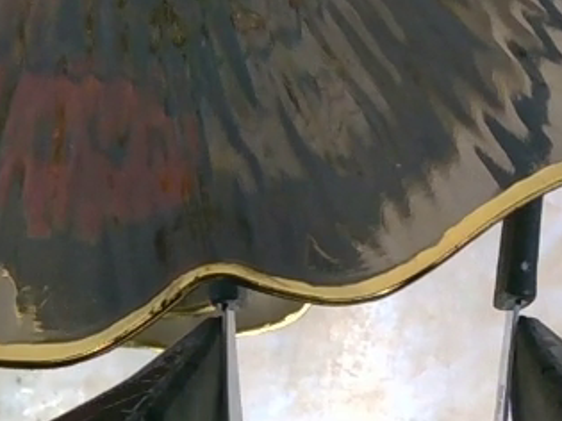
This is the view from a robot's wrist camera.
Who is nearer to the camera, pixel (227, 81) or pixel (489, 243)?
pixel (227, 81)

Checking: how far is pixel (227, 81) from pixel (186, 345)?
2.2 in

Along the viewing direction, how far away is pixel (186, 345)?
5.0 in

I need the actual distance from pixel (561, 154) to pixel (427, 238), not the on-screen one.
0.7 in

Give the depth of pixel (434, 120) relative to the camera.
3.2 in

